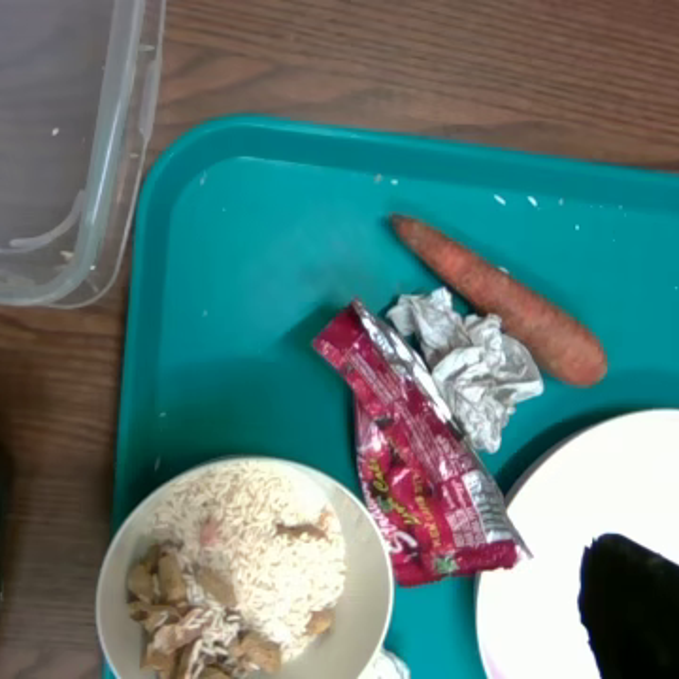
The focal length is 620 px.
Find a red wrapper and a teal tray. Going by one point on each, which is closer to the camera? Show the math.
Red wrapper: at (434, 498), depth ≈ 26.8 cm
Teal tray: at (678, 261), depth ≈ 31.7 cm
Compare the depths: 26.8 < 31.7
Closer to the camera: red wrapper
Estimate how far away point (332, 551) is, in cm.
27.7
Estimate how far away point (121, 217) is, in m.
0.263
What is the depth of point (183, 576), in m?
0.271
